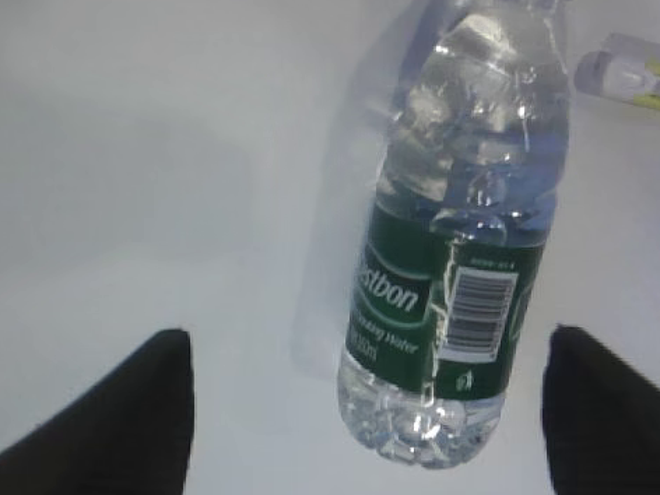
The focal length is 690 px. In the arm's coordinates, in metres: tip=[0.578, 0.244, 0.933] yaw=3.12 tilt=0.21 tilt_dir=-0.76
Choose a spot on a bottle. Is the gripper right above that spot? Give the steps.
Bottle: at (463, 209)
Spot straight below the gripper: (413, 224)
Gap right in the picture ≈ 0.016 m
Gap up in the picture ≈ 0.006 m
Picture right, in the arm's axes = (cos(yaw), sin(yaw)) = (cos(3.12), sin(3.12)) = (-1.000, 0.022)
Picture up, in the arm's axes = (-sin(yaw), cos(yaw)) = (-0.022, -1.000)
Move = gap right · picture right + gap up · picture up = 0.016 · (-1.000, 0.022) + 0.006 · (-0.022, -1.000) = (-0.016, -0.006) m
Goal = tip + move = (0.578, 0.244) + (-0.016, -0.006) = (0.562, 0.238) m
Length of the move = √((-0.016)² + (-0.006)²) = 0.017 m
Lined up (within 0.02 m)? 0.017 < 0.02, so yes
